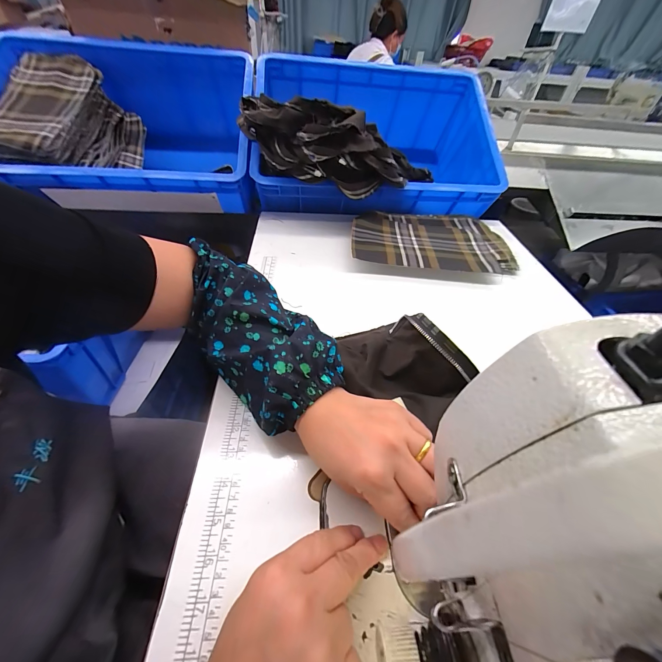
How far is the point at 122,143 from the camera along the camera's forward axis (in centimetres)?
61.6

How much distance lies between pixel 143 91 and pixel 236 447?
0.837 m

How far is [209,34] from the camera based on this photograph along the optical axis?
71.5 cm

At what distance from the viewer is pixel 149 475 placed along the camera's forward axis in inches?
12.80

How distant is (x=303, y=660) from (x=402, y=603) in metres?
0.101

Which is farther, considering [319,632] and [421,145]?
[421,145]

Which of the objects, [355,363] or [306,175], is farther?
[306,175]

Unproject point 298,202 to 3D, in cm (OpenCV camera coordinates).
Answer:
(-6.9, -26.9, 58.9)

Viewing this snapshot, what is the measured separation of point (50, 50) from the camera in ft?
1.845

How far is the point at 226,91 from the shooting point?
2.153 feet

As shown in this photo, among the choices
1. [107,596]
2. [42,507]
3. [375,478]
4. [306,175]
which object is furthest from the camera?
[306,175]

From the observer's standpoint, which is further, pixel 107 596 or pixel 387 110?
pixel 387 110

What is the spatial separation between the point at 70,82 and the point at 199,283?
2.042ft

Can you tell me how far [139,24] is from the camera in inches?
26.60

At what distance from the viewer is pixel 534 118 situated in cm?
86.8

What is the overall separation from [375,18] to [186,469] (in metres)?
2.250

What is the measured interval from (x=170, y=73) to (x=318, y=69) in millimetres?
332

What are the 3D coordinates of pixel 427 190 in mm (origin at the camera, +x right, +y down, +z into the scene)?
(199, -291, 583)

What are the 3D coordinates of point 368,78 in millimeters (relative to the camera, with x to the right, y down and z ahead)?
(89, -605, 674)

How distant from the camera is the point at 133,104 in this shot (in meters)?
0.667

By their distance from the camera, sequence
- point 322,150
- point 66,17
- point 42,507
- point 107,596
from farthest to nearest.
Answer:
1. point 66,17
2. point 322,150
3. point 107,596
4. point 42,507

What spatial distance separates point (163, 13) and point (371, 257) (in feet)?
2.647

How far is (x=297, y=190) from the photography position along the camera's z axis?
55.6cm
